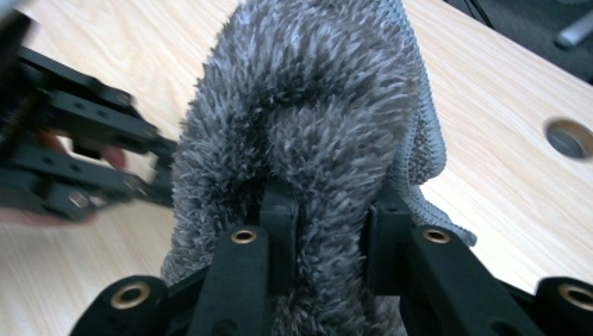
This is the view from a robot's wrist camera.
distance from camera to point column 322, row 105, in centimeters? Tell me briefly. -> The camera is separated from point column 322, row 105 by 8.1 centimeters.
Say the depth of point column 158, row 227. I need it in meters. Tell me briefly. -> The z-distance from the camera to point column 158, row 227 is 0.242 meters.
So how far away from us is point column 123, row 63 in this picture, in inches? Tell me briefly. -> Point column 123, row 63 sits 12.8 inches from the camera.
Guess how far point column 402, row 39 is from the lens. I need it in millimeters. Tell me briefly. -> Along the camera's viewing axis, point column 402, row 39 is 79 millimeters out.
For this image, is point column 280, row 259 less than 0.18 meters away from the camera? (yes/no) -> Yes.
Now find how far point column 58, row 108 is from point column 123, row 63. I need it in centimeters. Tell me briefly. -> Measured point to point, point column 123, row 63 and point column 58, row 108 are 21.0 centimeters apart.
